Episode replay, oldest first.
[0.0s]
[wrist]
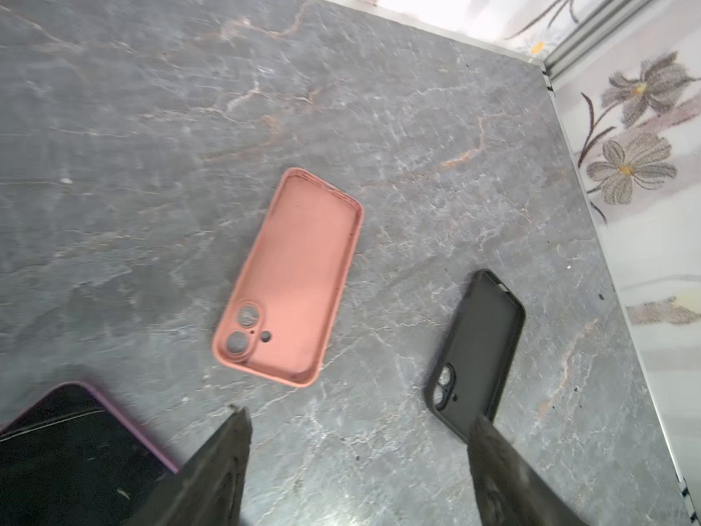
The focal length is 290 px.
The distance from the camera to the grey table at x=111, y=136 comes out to 20cm.
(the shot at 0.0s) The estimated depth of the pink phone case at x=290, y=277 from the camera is 23cm.
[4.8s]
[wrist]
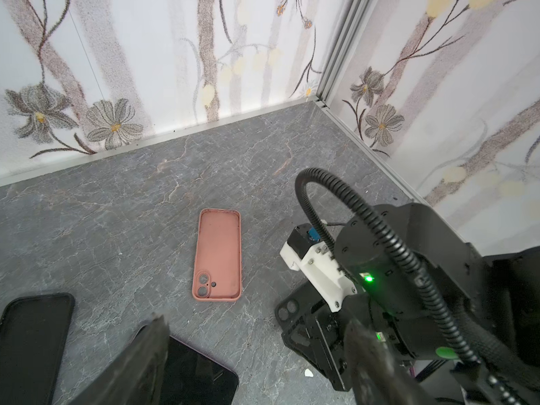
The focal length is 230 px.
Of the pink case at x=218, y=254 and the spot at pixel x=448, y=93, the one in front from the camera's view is the pink case at x=218, y=254.
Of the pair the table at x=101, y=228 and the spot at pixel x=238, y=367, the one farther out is the table at x=101, y=228.
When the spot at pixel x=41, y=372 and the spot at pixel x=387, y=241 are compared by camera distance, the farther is the spot at pixel x=41, y=372.
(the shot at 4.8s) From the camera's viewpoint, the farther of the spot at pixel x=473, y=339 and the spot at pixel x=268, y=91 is the spot at pixel x=268, y=91.
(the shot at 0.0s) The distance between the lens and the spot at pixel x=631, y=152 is 45cm.
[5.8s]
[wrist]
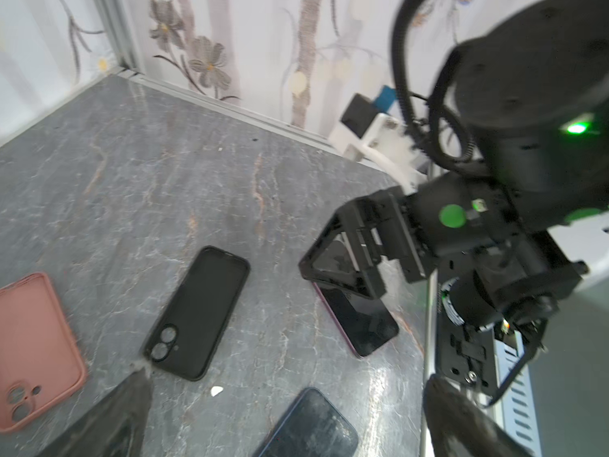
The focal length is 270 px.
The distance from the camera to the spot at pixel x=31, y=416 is 25cm.
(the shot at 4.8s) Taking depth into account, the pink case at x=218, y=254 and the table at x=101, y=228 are 20cm apart.
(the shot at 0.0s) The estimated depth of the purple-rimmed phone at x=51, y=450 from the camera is 15cm.
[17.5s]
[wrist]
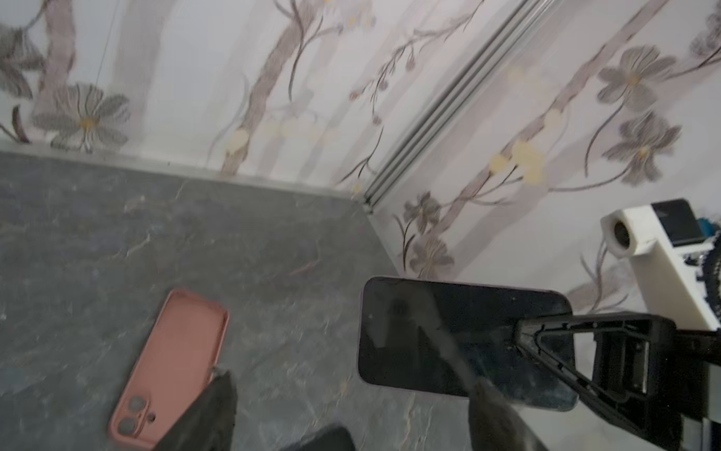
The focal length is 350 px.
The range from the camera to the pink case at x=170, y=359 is 37cm.
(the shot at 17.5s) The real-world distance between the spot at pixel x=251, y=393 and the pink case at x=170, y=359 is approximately 10cm.
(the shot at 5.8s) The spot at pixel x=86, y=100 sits 50cm from the camera.
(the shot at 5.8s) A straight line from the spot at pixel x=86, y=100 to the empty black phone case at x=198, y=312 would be 47cm long.
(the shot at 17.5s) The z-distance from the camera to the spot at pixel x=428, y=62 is 67cm.
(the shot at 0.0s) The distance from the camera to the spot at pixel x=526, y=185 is 38cm.
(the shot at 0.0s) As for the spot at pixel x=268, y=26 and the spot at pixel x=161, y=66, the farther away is the spot at pixel x=268, y=26.
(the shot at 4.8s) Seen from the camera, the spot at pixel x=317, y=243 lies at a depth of 27cm.
